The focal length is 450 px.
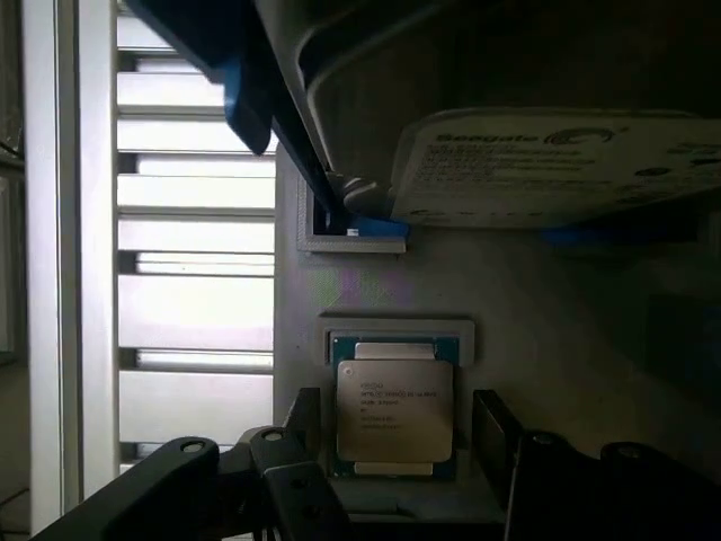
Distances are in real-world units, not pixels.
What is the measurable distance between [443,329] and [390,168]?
9.7 centimetres

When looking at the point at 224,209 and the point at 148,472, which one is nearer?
the point at 148,472

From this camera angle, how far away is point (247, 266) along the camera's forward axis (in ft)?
0.588

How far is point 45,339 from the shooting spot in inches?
7.06

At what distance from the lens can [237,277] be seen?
0.179 metres

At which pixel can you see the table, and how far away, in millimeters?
(192, 303), 180 millimeters

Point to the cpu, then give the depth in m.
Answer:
[393,408], 0.159 m

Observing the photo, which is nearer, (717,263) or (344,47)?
(344,47)

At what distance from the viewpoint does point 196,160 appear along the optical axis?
178 mm

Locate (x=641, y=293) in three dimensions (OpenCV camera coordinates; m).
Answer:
(0.108, 0.007, 0.168)

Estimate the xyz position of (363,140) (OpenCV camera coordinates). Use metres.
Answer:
(0.001, -0.018, 0.060)

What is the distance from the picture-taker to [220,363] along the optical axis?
0.598 feet

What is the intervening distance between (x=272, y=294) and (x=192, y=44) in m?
0.147

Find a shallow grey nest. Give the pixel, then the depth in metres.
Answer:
[393,328], 0.161 metres

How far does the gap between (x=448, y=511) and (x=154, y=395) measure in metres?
0.128

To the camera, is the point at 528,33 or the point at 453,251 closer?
the point at 528,33

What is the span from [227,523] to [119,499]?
2.9 centimetres

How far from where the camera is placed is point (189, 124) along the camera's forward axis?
0.177 meters

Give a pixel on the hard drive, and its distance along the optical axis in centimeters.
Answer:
(551,158), 6.7 centimeters

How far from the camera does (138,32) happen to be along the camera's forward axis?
0.175m

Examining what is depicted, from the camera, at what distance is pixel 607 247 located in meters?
0.168
